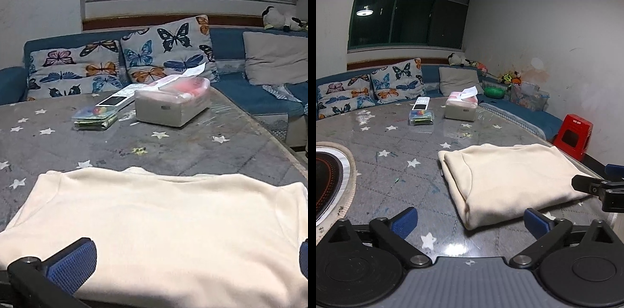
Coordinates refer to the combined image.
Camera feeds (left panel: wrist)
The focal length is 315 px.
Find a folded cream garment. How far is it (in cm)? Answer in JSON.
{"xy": [163, 231], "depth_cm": 23.8}
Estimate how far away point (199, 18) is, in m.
2.001
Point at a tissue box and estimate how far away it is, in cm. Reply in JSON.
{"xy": [171, 104], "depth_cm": 47.5}
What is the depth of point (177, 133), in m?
0.472
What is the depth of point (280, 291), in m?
0.185
